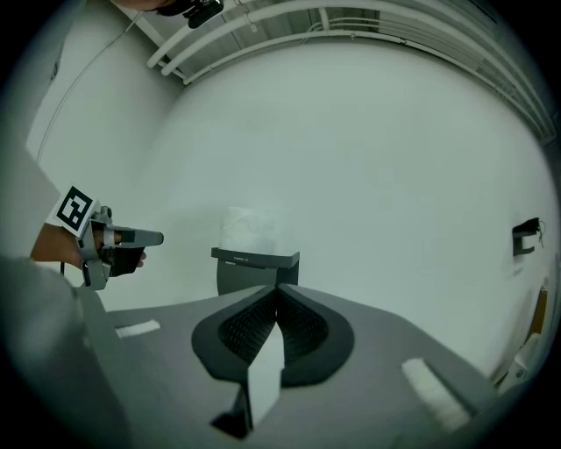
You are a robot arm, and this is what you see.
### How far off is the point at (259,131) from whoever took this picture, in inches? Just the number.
17.4

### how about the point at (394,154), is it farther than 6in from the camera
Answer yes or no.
Yes.

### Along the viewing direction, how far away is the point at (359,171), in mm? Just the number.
325

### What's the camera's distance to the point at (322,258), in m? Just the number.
0.334

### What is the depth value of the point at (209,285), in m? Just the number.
0.396

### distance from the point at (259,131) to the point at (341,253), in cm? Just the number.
50.0

